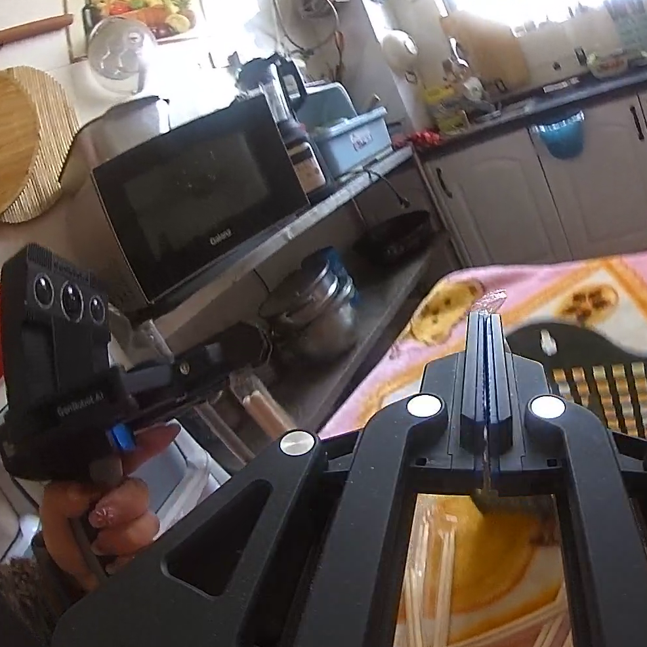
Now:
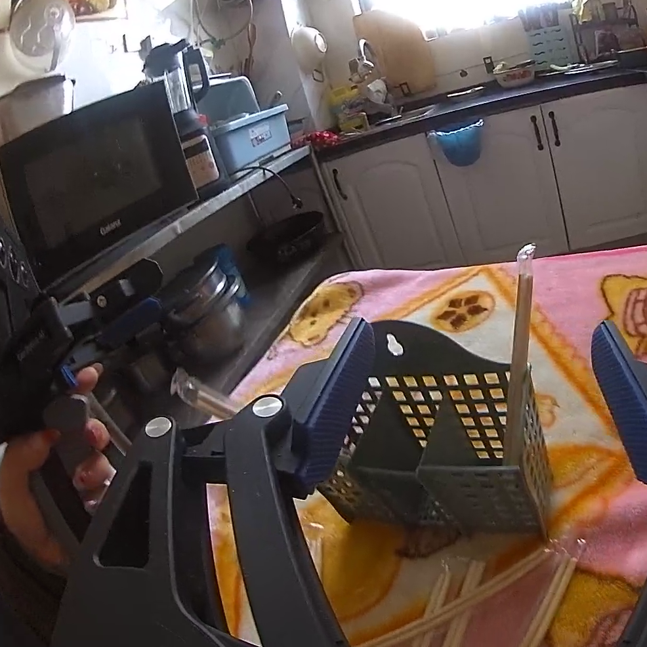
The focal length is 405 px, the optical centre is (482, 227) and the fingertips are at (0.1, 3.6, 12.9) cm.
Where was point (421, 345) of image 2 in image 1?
[575, 342]
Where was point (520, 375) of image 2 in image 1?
out of view
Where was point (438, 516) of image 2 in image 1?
[574, 504]
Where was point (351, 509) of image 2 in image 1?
[486, 501]
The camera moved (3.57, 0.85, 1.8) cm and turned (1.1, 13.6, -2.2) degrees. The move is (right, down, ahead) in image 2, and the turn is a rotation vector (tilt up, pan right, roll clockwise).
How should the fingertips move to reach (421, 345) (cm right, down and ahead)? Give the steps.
Match in image 1: (575, 342)
Lens distortion: too large to triangulate
Depth ≈ 25.1 cm
Right of the camera ≈ -3.9 cm
Down from the camera ≈ 7.6 cm
Offset = (right, down, depth) - fingertips = (-3.9, 7.6, 25.1) - (0.1, 3.6, 12.9) = (-4.0, 4.0, 12.2) cm
Between the fingers? no
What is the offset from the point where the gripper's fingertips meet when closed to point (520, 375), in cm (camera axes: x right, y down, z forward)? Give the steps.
Match in image 1: out of view, so can't triangulate
Depth ≈ 23.1 cm
Right of the camera ≈ 2.3 cm
Down from the camera ≈ 8.9 cm
Offset = (right, down, depth) - fingertips = (2.3, 8.9, 23.1) - (0.1, 3.6, 12.9) = (2.2, 5.3, 10.2) cm
Between the fingers? no
